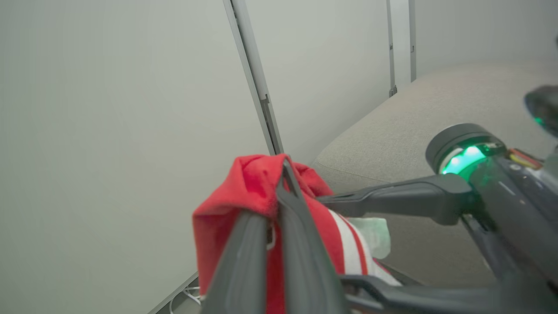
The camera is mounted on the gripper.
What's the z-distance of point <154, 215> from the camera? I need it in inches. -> About 22.3 inches
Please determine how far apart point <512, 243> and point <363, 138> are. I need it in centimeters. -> About 52.8 centimeters
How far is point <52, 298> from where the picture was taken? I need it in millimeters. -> About 437 millimeters
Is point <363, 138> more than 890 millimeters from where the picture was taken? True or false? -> False
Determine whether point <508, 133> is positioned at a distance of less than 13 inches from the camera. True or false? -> False
